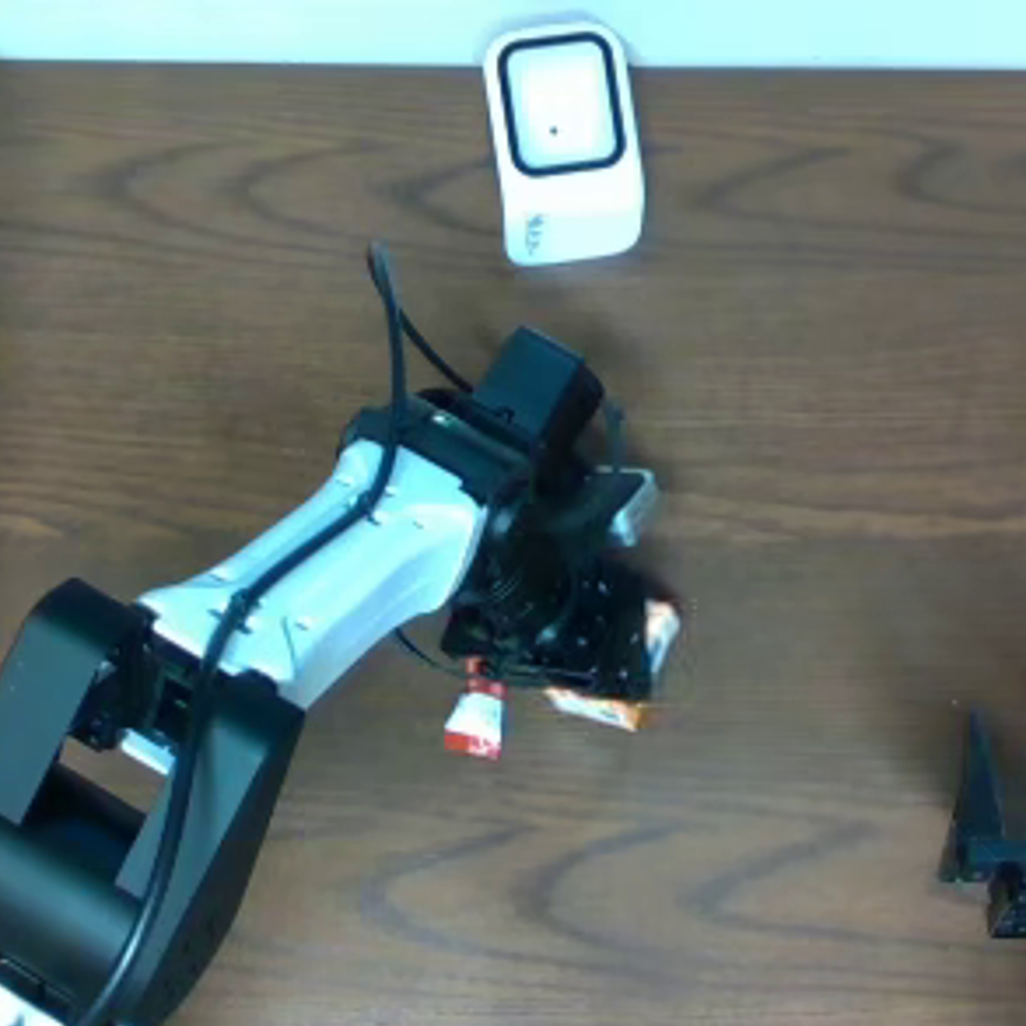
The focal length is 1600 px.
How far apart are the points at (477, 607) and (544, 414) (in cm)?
10.2
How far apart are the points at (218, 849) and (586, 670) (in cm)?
33.6
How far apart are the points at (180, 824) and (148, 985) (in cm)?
5.2
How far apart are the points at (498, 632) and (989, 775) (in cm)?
24.1
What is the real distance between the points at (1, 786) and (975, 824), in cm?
43.1
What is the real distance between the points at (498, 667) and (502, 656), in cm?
0.9
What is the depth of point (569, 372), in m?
0.738
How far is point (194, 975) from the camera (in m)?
0.542
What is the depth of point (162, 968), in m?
0.499
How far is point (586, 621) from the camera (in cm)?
80.7
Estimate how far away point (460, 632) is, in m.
0.851
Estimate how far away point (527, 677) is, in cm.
82.7
